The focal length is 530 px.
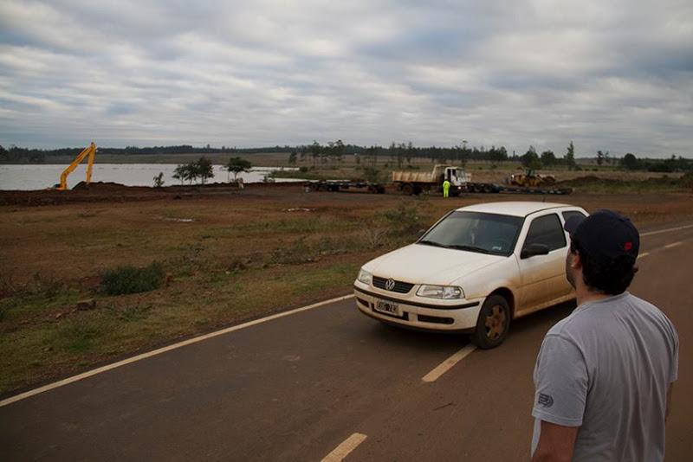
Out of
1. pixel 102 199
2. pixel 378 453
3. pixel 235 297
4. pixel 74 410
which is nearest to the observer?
pixel 378 453

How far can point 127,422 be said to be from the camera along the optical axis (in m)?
4.45

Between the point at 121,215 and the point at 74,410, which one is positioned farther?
the point at 121,215

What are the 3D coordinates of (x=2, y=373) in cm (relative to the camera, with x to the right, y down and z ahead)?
(-368, 152, 567)

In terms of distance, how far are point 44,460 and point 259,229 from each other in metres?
20.1

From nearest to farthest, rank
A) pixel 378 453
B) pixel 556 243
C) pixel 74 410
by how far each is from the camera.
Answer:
pixel 378 453 < pixel 74 410 < pixel 556 243

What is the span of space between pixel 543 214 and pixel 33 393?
6.48 metres

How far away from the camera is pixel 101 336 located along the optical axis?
6.92 meters

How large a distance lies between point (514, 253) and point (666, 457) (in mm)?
3097

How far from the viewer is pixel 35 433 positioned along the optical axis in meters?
4.27

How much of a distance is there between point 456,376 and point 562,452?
11.8 feet

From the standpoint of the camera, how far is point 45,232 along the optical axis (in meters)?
23.5

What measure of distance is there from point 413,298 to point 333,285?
409 centimetres

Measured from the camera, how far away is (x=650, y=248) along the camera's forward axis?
47.5 feet

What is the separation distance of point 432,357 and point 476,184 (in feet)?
162

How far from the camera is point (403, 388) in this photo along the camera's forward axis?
5.06 metres

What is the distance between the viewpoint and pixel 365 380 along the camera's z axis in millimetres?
5270

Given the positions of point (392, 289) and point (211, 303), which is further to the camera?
point (211, 303)

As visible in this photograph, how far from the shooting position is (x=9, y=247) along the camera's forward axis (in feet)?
62.9

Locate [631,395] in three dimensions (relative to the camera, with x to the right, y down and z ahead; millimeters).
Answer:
(997, 578, 1856)

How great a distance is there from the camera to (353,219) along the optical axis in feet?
91.9

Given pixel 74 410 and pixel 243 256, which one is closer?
pixel 74 410

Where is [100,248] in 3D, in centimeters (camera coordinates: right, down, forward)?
(-876, 63, 1884)
